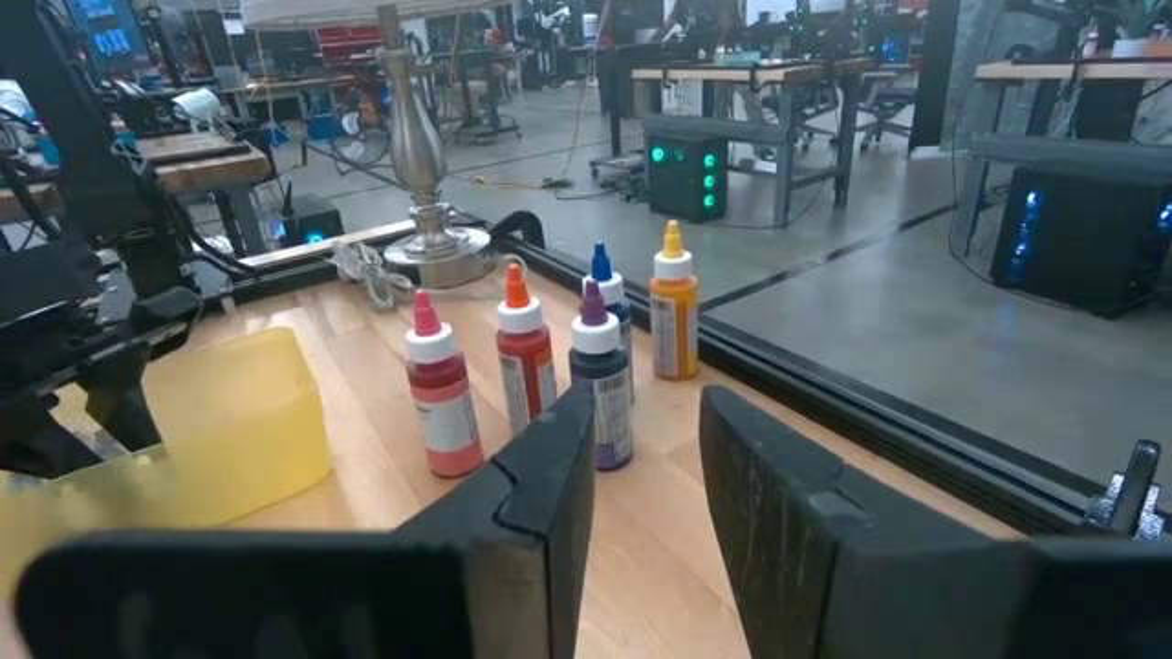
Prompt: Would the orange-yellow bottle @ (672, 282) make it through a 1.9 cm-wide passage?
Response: no

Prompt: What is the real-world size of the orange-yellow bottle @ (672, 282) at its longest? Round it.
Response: Around 12 cm, longest side.

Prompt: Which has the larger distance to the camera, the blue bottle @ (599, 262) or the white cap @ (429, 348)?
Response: I think the blue bottle.

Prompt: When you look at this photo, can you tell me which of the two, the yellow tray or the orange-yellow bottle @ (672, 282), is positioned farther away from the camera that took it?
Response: The orange-yellow bottle.

